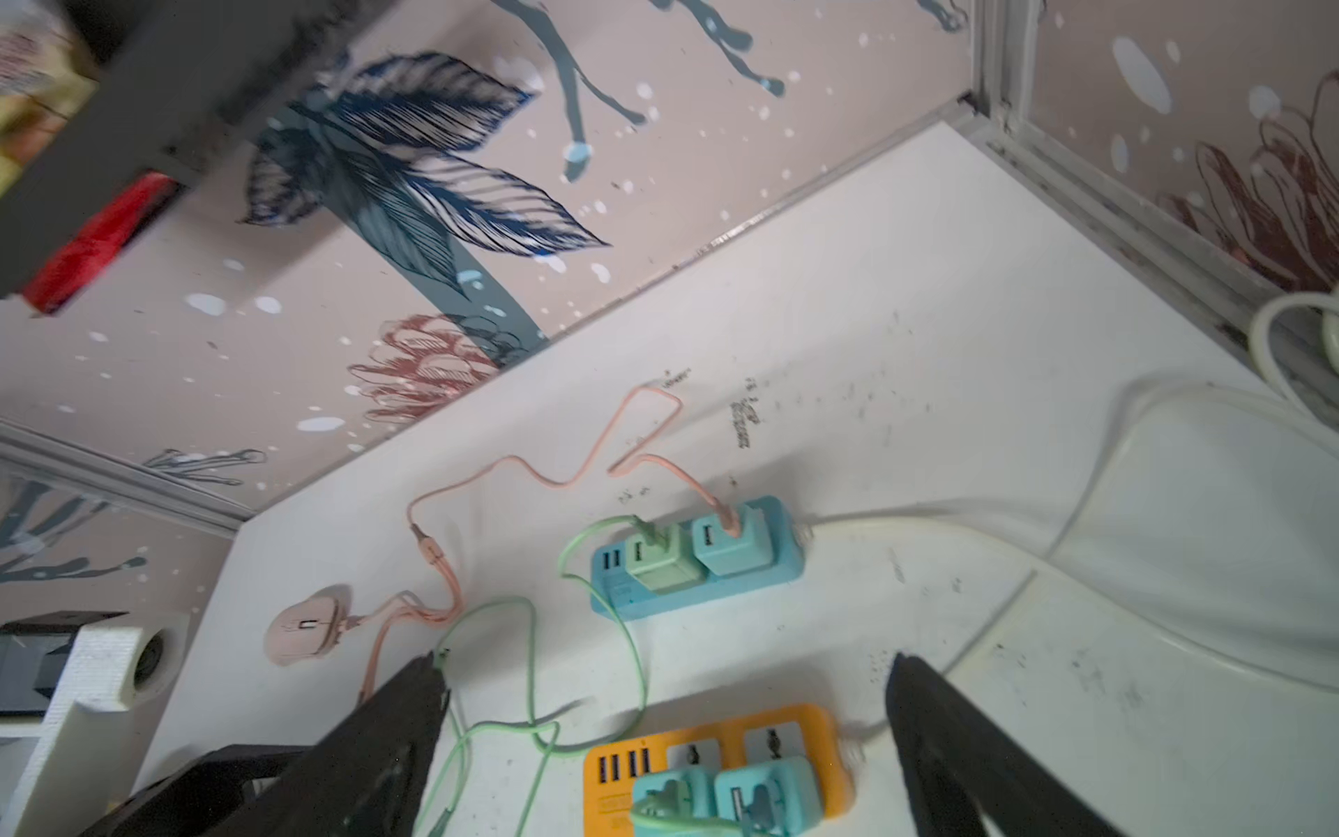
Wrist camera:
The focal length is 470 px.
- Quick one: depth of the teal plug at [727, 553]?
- Roughly 28.4 cm.
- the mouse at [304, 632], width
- Roughly 6.2 cm.
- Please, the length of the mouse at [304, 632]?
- Roughly 9.1 cm.
